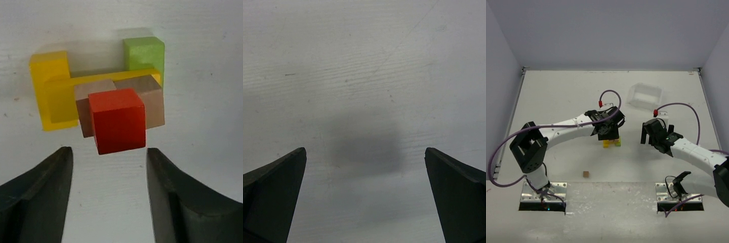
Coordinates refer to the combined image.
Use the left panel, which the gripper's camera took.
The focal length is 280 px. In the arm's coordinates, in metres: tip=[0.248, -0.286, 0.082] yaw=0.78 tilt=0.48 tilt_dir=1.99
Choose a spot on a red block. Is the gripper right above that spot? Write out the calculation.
Red block: at (118, 121)
Going straight down, the gripper lands at: (90, 107)
Error right in the image ~ 0.007 m
Error up in the image ~ 0.024 m, ignoring height (the point only appears below the landing spot because of the viewpoint)
Image right, in the arm's axes = (cos(yaw), sin(yaw)) = (cos(0.78), sin(0.78)) = (0.711, 0.703)
Image up, in the arm's axes = (-sin(yaw), cos(yaw)) = (-0.703, 0.711)
Move = error right * image right + error up * image up = 0.007 * (0.711, 0.703) + 0.024 * (-0.703, 0.711) = (-0.012, 0.022) m
New position = tip + move = (0.248, -0.286) + (-0.012, 0.022) = (0.236, -0.264) m
Distance to move = sqrt((-0.012)**2 + 0.022**2) = 0.025 m
Lined up (within 0.02 m)? 0.025 >= 0.02, so no
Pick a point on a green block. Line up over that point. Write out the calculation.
Green block: at (145, 54)
Going straight down, the gripper lands at: (90, 107)
Error right in the image ~ 0.036 m
Error up in the image ~ 0.048 m
Image right, in the arm's axes = (cos(yaw), sin(yaw)) = (cos(0.78), sin(0.78)) = (0.711, 0.703)
Image up, in the arm's axes = (-sin(yaw), cos(yaw)) = (-0.703, 0.711)
Move = error right * image right + error up * image up = 0.036 * (0.711, 0.703) + 0.048 * (-0.703, 0.711) = (-0.008, 0.059) m
New position = tip + move = (0.248, -0.286) + (-0.008, 0.059) = (0.240, -0.227) m
Distance to move = sqrt((-0.008)**2 + 0.059**2) = 0.060 m
Lined up already (within 0.02 m)? 0.060 >= 0.02, so no
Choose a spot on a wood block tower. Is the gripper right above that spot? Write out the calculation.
Wood block tower: at (104, 99)
Going straight down, the gripper lands at: (90, 107)
Error right in the image ~ 0.001 m
Error up in the image ~ 0.033 m
Image right, in the arm's axes = (cos(yaw), sin(yaw)) = (cos(0.78), sin(0.78)) = (0.711, 0.703)
Image up, in the arm's axes = (-sin(yaw), cos(yaw)) = (-0.703, 0.711)
Move = error right * image right + error up * image up = 0.001 * (0.711, 0.703) + 0.033 * (-0.703, 0.711) = (-0.022, 0.024) m
New position = tip + move = (0.248, -0.286) + (-0.022, 0.024) = (0.226, -0.262) m
Distance to move = sqrt((-0.022)**2 + 0.024**2) = 0.033 m
Lined up (within 0.02 m)? 0.033 >= 0.02, so no
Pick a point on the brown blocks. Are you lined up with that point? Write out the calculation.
Brown blocks: at (154, 103)
Going straight down, the gripper lands at: (90, 107)
Error right in the image ~ 0.032 m
Error up in the image ~ 0.026 m
Image right, in the arm's axes = (cos(yaw), sin(yaw)) = (cos(0.78), sin(0.78)) = (0.711, 0.703)
Image up, in the arm's axes = (-sin(yaw), cos(yaw)) = (-0.703, 0.711)
Move = error right * image right + error up * image up = 0.032 * (0.711, 0.703) + 0.026 * (-0.703, 0.711) = (0.004, 0.041) m
New position = tip + move = (0.248, -0.286) + (0.004, 0.041) = (0.252, -0.245) m
Distance to move = sqrt(0.004**2 + 0.041**2) = 0.041 m
Lined up (within 0.02 m)? 0.041 >= 0.02, so no
